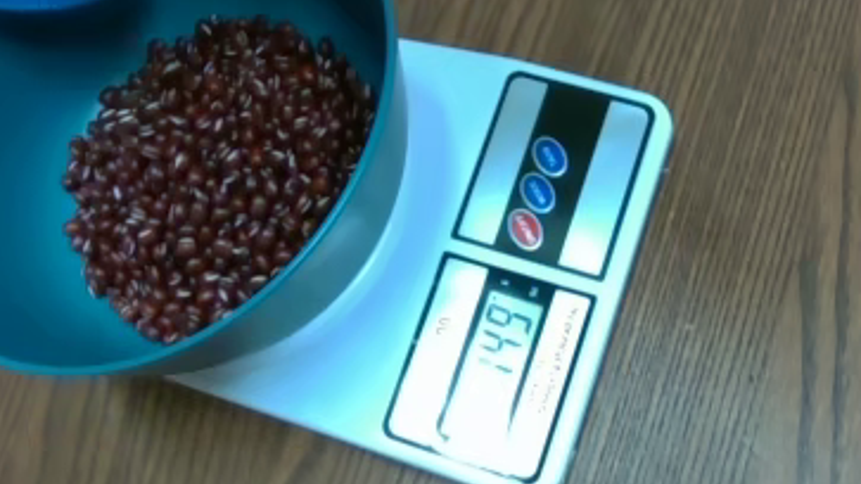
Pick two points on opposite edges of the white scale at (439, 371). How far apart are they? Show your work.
Physical size ≈ 15.0 cm
Edges: (364, 448), (494, 58)
Apparent size = √((494 - 364)² + (448 - 58)²) = 411 px
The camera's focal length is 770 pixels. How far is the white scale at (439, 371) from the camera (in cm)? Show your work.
Distance = focal length · physical size / apparent size = 770 · 15.0 / 411 = 28.1 cm
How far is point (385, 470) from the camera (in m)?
0.28
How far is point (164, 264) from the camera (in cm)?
25.7
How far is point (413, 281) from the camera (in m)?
0.27
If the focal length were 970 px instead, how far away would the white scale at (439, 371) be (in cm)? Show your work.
Distance = focal length · physical size / apparent size = 970 · 15.0 / 411 = 35.4 cm
